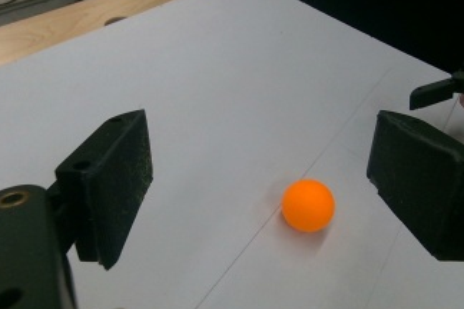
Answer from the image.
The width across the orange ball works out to 39 mm.
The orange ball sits 224 mm from the camera.
